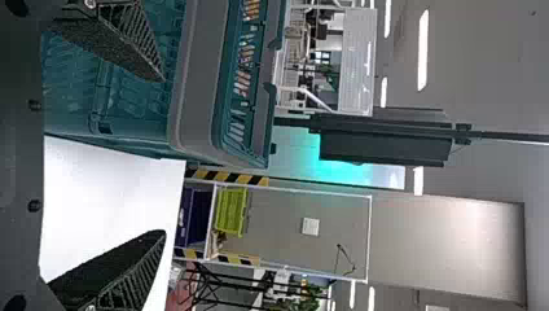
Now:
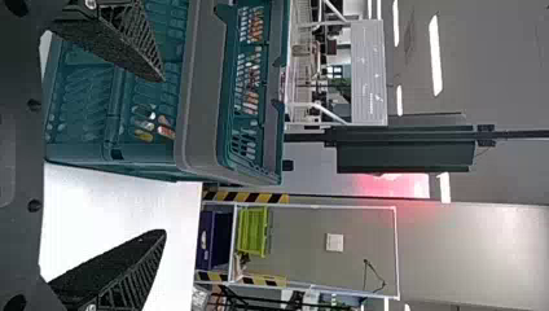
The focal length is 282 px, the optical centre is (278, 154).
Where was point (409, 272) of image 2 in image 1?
[378, 258]
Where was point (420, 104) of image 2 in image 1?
[403, 97]
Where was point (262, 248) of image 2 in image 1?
[239, 228]
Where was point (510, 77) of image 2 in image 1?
[490, 79]
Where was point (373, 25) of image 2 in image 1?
[367, 13]
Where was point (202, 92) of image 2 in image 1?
[200, 71]
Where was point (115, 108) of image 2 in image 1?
[105, 78]
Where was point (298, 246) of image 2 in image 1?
[275, 228]
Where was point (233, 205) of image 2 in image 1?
[213, 184]
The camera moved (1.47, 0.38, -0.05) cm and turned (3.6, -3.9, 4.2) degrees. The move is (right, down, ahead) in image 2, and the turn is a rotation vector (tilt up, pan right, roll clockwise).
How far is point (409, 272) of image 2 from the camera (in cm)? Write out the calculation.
In image 1: (378, 258)
Lens distortion: small
Corrected for the turn = (378, 258) rotated by (-3.6, 3.9, -4.2) degrees = (412, 273)
Parallax in x = 412 - 409 = 3 px, too small to triangulate
Estimated depth ≈ 201.4 cm
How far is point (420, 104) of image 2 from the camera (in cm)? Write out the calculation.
In image 1: (403, 97)
Lens distortion: small
Corrected for the turn = (403, 97) rotated by (-3.6, 3.9, -4.2) degrees = (421, 104)
Parallax in x = 421 - 420 = 1 px, too small to triangulate
Estimated depth ≈ 491.6 cm
